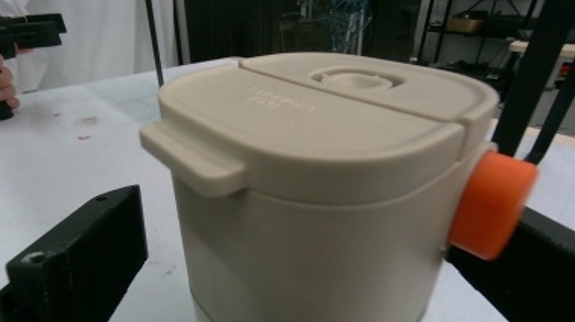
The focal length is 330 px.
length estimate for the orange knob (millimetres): 17
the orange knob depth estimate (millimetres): 52
